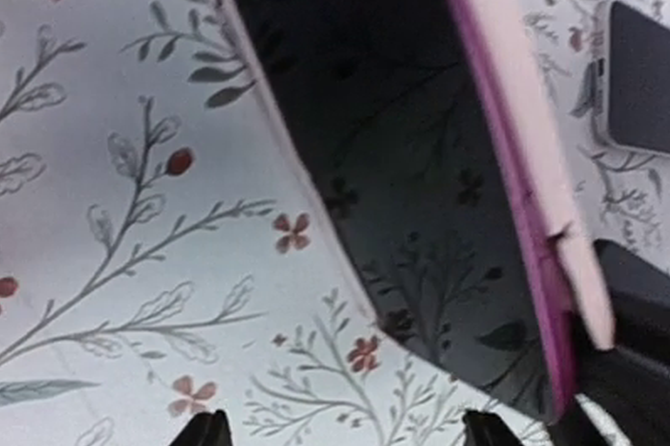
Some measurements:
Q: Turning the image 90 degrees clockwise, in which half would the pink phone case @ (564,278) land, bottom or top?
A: bottom
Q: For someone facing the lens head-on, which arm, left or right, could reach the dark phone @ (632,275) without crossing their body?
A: left
